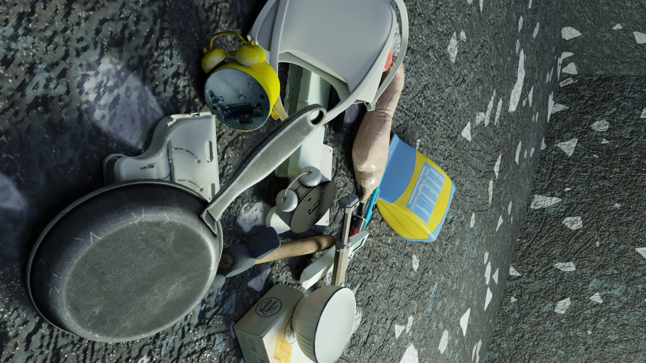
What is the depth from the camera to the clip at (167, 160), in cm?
50.2
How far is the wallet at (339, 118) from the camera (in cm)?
73.8
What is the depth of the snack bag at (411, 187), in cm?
102.5
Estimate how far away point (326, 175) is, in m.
0.769
